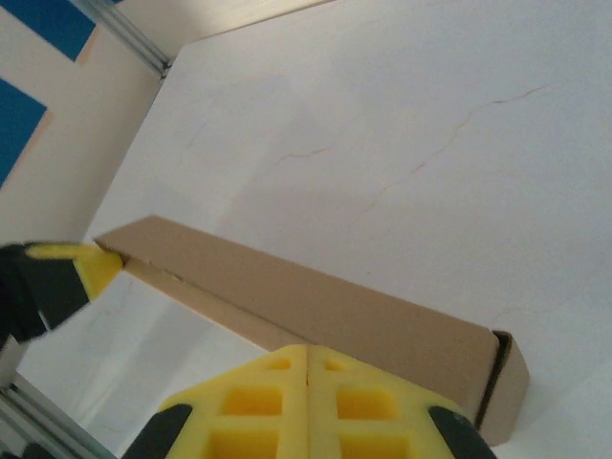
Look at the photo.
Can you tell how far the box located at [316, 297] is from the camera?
19.7 centimetres

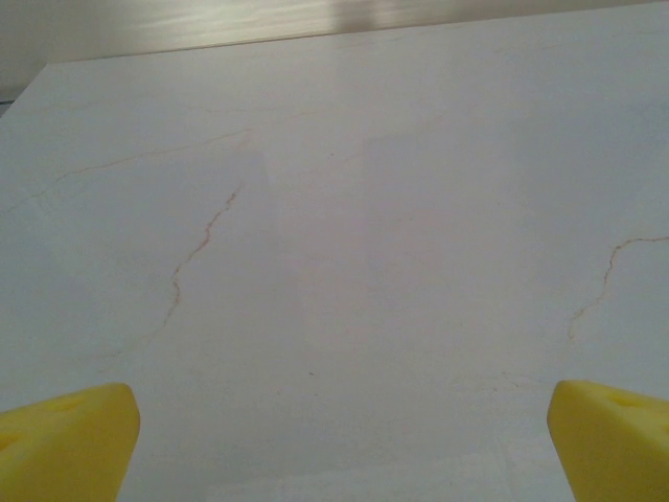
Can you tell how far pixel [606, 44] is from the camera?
34.5 centimetres

